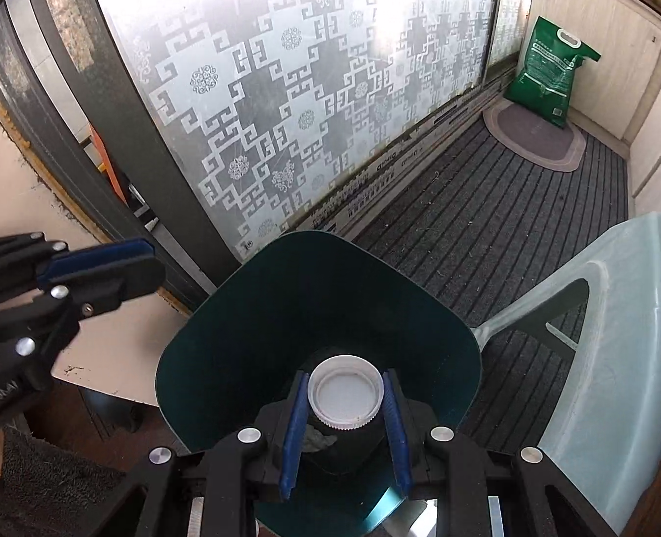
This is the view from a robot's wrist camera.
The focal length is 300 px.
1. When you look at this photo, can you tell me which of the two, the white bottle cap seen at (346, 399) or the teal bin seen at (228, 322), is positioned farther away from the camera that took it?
the teal bin
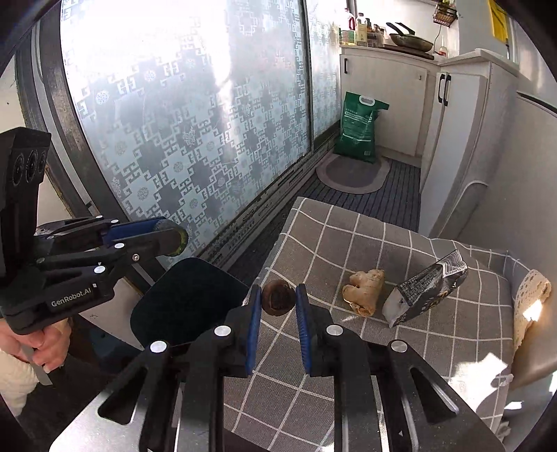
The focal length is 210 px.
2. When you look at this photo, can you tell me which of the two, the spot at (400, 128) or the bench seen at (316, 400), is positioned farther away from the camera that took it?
the spot at (400, 128)
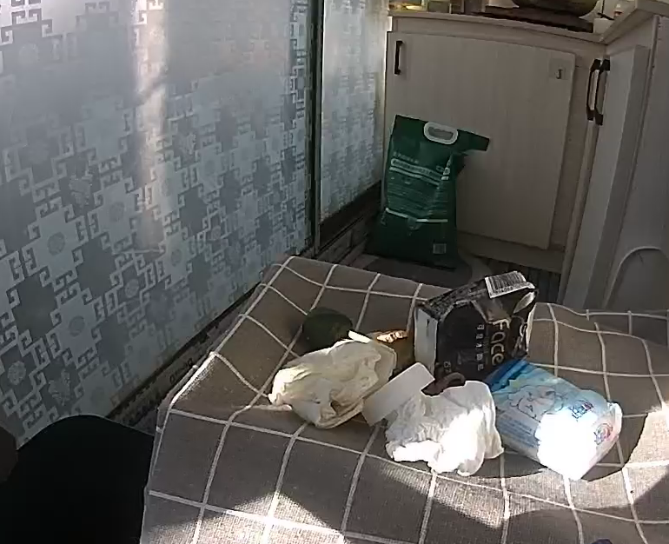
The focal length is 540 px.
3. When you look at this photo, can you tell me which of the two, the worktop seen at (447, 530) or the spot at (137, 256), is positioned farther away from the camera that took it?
the spot at (137, 256)
